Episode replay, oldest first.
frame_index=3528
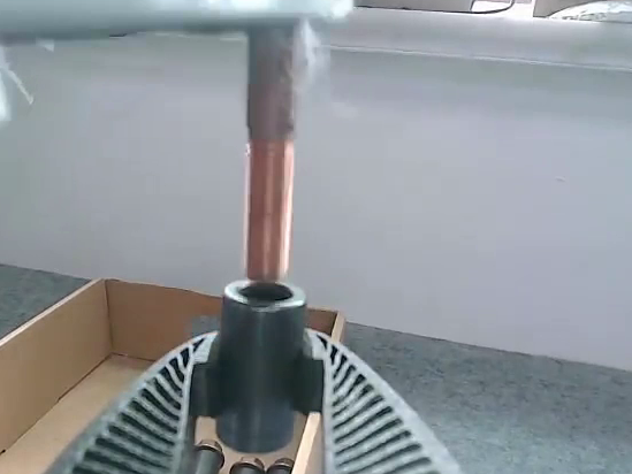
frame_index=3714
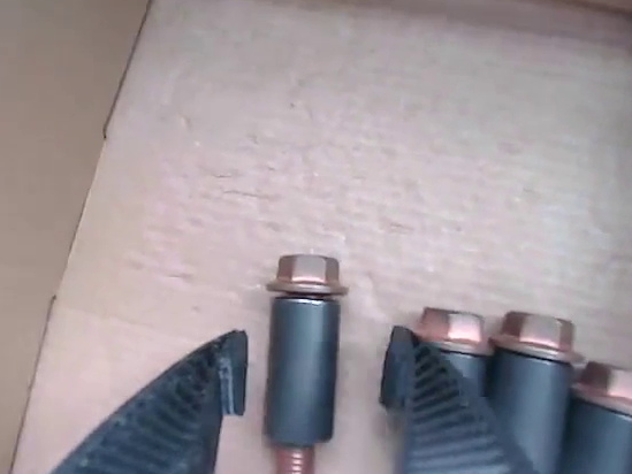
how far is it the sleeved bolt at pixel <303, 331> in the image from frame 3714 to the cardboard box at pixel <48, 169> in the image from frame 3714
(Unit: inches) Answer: 3.3 in
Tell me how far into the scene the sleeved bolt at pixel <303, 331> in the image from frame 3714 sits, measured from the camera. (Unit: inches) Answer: 5.0 in
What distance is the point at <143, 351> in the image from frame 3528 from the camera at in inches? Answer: 15.8 in
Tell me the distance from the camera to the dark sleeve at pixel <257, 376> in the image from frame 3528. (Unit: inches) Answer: 4.4 in
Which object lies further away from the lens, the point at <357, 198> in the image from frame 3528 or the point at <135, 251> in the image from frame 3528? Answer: the point at <135, 251> in the image from frame 3528
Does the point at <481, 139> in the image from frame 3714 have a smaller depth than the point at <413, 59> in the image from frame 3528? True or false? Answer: true
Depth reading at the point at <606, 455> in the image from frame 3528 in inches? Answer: 13.4 in
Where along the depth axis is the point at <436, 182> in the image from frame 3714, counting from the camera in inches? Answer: 5.9 in
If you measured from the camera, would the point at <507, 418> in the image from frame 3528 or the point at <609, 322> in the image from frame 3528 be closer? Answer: the point at <507, 418> in the image from frame 3528
